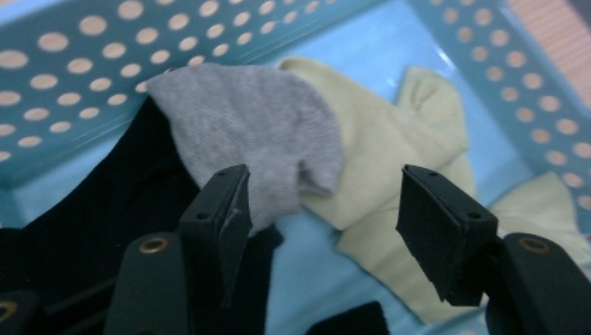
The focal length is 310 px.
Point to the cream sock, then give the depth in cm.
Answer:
(390,154), 17.0 cm

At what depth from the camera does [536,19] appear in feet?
0.732

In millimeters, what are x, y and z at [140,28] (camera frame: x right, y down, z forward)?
(-66, -59, 130)

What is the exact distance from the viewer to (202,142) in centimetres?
13.6

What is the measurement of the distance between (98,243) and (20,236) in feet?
0.096

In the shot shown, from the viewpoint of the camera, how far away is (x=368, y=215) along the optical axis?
0.167m

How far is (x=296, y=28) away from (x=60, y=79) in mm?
126

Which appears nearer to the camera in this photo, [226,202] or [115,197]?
[226,202]

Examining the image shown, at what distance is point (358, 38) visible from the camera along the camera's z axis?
7.99 inches

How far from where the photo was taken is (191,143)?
0.447 feet

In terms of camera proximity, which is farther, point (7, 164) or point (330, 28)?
point (330, 28)

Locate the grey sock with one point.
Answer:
(250, 133)

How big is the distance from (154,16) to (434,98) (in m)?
0.157

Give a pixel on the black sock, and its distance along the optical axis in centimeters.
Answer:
[94,204], 15.2 centimeters

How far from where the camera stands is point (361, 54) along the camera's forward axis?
20.1 centimetres

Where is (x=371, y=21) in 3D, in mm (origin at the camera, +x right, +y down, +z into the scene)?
(51, -98, 207)

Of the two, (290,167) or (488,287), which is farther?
(290,167)

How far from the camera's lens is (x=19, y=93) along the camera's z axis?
12.5 centimetres

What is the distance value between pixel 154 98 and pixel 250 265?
0.309 feet

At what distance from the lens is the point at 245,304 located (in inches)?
6.20
